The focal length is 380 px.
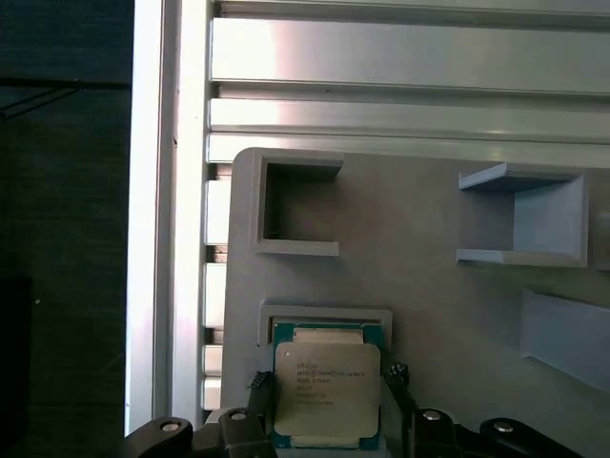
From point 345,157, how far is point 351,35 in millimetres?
62

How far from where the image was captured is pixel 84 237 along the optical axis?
3.299ft

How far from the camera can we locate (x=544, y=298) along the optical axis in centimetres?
16.8

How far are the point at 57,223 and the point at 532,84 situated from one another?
3.705 feet

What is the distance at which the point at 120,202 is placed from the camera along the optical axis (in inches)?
39.69

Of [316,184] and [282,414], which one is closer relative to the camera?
[282,414]

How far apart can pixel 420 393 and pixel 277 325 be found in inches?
3.02

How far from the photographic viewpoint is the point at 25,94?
3.056 feet

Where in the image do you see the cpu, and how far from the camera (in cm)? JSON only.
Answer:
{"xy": [326, 393], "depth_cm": 15.1}

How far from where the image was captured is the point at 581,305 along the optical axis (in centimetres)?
14.6

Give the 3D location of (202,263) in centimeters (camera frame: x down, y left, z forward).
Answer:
(1.4, 4.9, 18.3)

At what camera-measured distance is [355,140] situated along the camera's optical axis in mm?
185

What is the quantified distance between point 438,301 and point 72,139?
1118 mm

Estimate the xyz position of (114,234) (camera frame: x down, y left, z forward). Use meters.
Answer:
(0.000, 0.506, 1.006)

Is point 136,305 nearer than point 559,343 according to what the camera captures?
No

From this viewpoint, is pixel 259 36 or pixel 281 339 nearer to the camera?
pixel 281 339

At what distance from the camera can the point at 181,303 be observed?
0.600 ft

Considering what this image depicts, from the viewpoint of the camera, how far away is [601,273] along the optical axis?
18.0 cm
